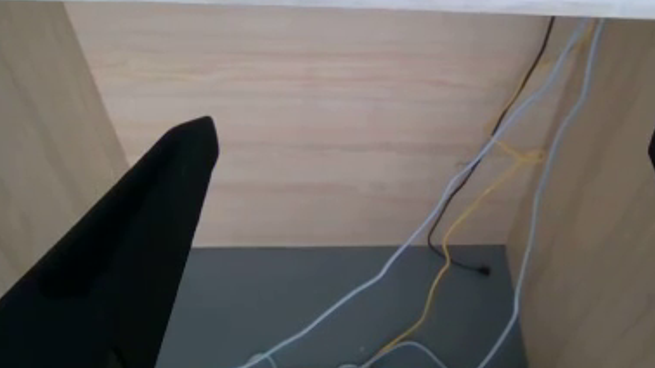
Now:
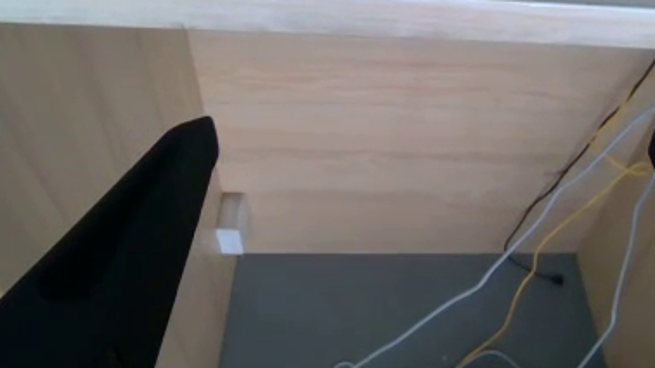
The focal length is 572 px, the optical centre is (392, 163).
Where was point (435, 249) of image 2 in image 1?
[360, 241]
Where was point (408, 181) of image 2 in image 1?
[319, 172]
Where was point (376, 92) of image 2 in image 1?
[270, 83]
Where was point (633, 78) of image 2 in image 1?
[526, 65]
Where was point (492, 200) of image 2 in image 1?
[408, 191]
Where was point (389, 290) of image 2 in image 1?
[310, 282]
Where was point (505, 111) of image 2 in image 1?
[403, 101]
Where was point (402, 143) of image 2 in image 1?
[306, 134]
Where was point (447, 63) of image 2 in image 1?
[337, 53]
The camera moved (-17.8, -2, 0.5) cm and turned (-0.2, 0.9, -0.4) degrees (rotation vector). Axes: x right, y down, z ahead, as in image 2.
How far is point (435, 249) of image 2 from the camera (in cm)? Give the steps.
Match in image 1: (360, 241)
Lens distortion: small
Without the rotation = (360, 241) rotated by (0.2, -0.9, 0.4) degrees = (350, 239)
Shift in x = 350 - 435 = -85 px
Pixels from centre = 350 - 392 = -42 px
Depth = (focal length × move right - pixels from centre × move ahead) / shift = (572 × (-17.8) - (-42) × 0.5) / (-85) = (-10181.6 - (-21)) / (-85) = -10160.6 / (-85) = 119.5 cm
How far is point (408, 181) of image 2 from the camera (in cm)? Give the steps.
Match in image 1: (319, 172)
Lens distortion: small
Without the rotation = (319, 172) rotated by (0.2, -0.9, 0.4) degrees = (310, 169)
Shift in x = 310 - 408 = -98 px
Pixels from centre = 310 - 392 = -82 px
Depth = (focal length × move right - pixels from centre × move ahead) / shift = (572 × (-17.8) - (-82) × 0.5) / (-98) = (-10181.6 - (-41)) / (-98) = -10140.6 / (-98) = 103.5 cm
